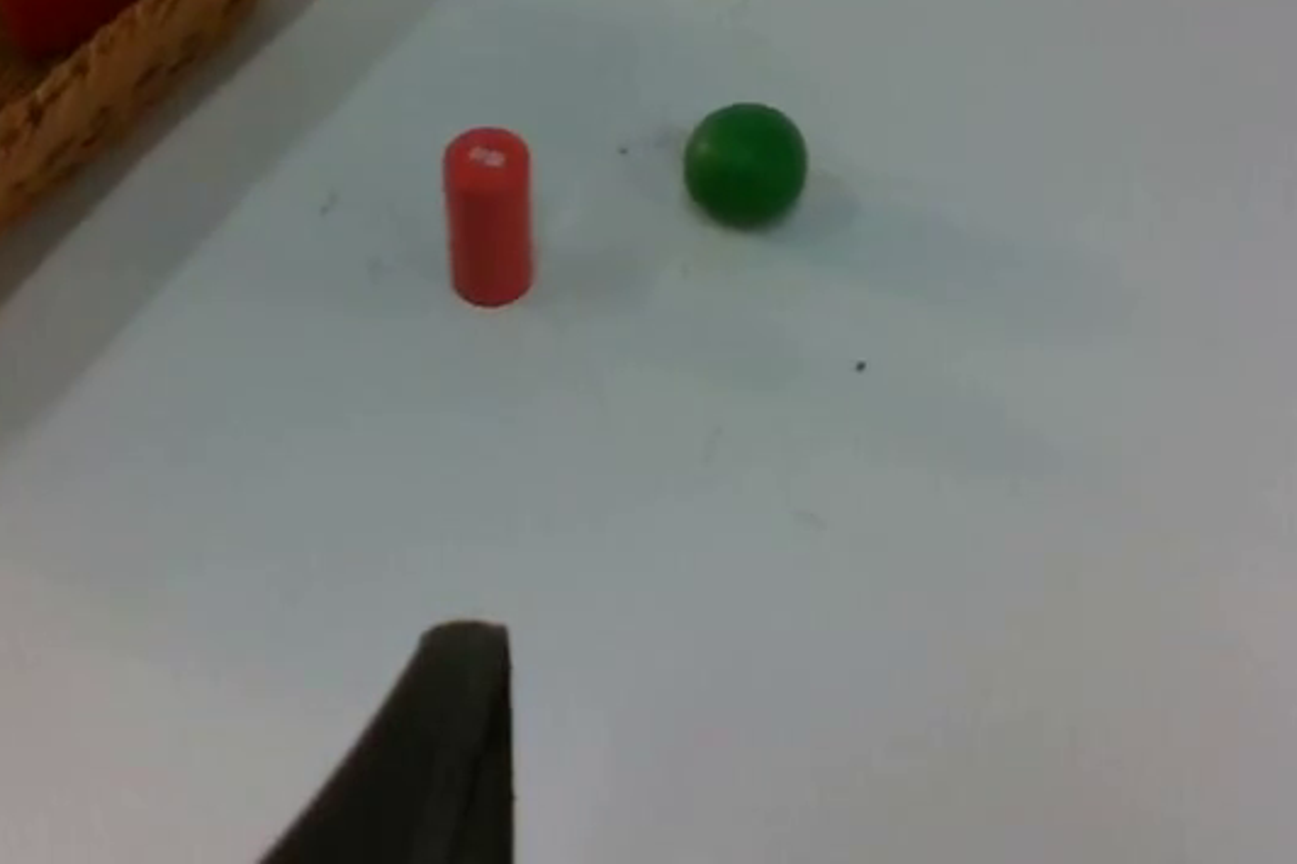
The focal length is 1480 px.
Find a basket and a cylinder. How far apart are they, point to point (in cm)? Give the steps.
Basket: at (161, 1), depth ≈ 52.9 cm
Cylinder: at (490, 220), depth ≈ 47.8 cm
Difference across the image ≈ 14.4 cm
Depth difference = 52.9 - 47.8 = 5.1 cm
Distance = √(difference across the image² + depth difference²) = √(14.4² + 5.1²) = 15.3 cm
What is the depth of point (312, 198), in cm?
54.7
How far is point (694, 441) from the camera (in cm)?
47.4
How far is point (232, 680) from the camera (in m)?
0.420
